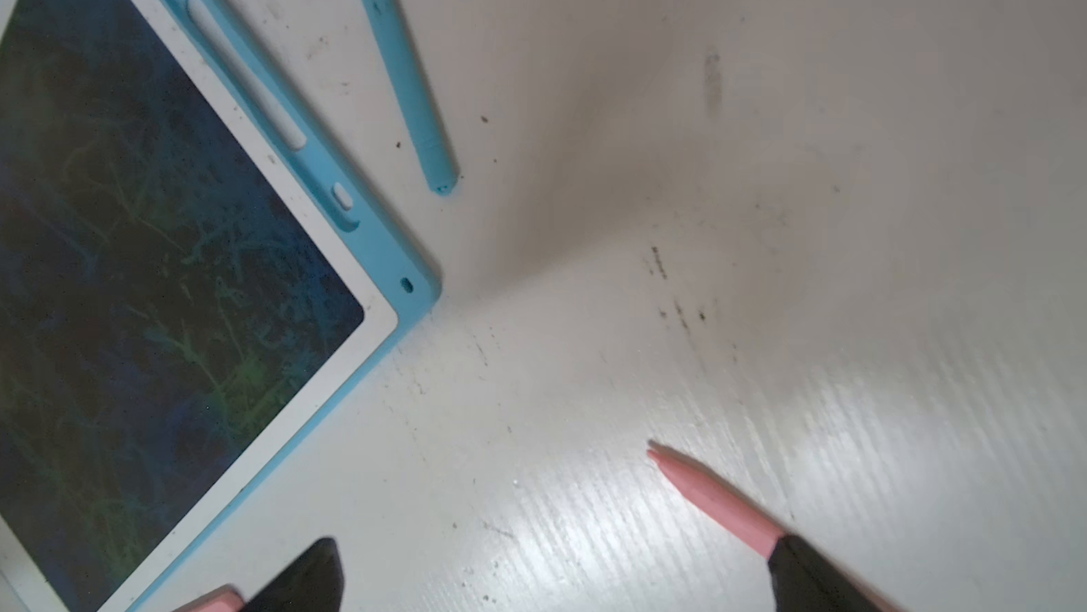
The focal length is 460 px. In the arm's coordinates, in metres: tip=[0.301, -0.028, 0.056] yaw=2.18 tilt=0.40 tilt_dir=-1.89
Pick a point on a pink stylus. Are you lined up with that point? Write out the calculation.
Pink stylus: at (740, 517)
Going straight down, the gripper lands at: (585, 464)
Offset right in the picture ≈ 0.044 m
Offset up in the picture ≈ -0.009 m
Picture right, in the arm's axes = (cos(yaw), sin(yaw)) = (cos(2.18), sin(2.18)) = (-0.572, 0.820)
Picture up, in the arm's axes = (-sin(yaw), cos(yaw)) = (-0.820, -0.572)
Move = offset right × picture right + offset up × picture up = 0.044 × (-0.572, 0.820) + (-0.009) × (-0.820, -0.572) = (-0.018, 0.041) m
Target = tip + move = (0.301, -0.028) + (-0.018, 0.041) = (0.283, 0.013) m
Length of the move = √((-0.018)² + 0.041²) = 0.045 m
Lined up (within 0.02 m)? 0.045 ≥ 0.02, so no
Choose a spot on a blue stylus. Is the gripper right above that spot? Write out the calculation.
Blue stylus: at (446, 168)
Going straight down, the gripper lands at: (585, 464)
Offset right in the picture ≈ -0.042 m
Offset up in the picture ≈ 0.082 m
Picture right, in the arm's axes = (cos(yaw), sin(yaw)) = (cos(2.18), sin(2.18)) = (-0.572, 0.820)
Picture up, in the arm's axes = (-sin(yaw), cos(yaw)) = (-0.820, -0.572)
Move = offset right × picture right + offset up × picture up = -0.042 × (-0.572, 0.820) + 0.082 × (-0.820, -0.572) = (-0.043, -0.081) m
Target = tip + move = (0.301, -0.028) + (-0.043, -0.081) = (0.258, -0.109) m
Length of the move = √((-0.043)² + (-0.081)²) = 0.092 m
Lined up (within 0.02 m)? 0.092 ≥ 0.02, so no
